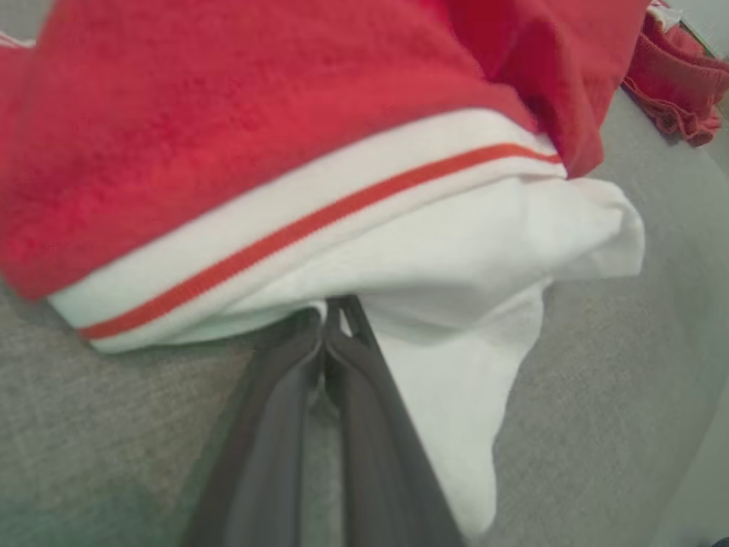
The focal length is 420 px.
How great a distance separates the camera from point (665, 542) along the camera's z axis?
185 mm

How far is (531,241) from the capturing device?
112 millimetres

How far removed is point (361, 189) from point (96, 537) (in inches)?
3.32

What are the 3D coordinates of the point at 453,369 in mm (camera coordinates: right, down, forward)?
(27, 30, 134)

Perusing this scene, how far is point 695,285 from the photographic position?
0.287 metres

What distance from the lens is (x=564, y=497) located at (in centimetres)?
14.9

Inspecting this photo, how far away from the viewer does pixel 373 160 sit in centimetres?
9.0

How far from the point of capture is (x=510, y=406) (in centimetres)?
14.5

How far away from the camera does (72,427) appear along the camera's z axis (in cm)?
7.2

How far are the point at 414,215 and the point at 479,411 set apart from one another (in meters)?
0.074

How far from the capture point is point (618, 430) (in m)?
0.182

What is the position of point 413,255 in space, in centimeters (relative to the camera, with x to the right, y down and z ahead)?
(1.1, -0.4, 9.3)

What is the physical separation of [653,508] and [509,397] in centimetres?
9.8

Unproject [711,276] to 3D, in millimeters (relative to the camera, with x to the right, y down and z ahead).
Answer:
(238, 1, 311)

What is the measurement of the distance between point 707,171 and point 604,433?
1.116ft

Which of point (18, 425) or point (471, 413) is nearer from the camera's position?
point (18, 425)

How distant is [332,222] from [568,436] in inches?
5.04

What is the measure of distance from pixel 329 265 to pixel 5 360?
66 mm

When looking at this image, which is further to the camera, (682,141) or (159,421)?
(682,141)

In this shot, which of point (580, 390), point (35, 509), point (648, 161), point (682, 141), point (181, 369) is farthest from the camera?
point (682, 141)

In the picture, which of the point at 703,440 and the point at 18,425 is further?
the point at 703,440

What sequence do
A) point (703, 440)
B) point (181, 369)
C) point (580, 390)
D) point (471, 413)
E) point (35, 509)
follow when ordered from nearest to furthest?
1. point (35, 509)
2. point (181, 369)
3. point (471, 413)
4. point (580, 390)
5. point (703, 440)

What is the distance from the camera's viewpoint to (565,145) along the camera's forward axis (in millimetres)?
142
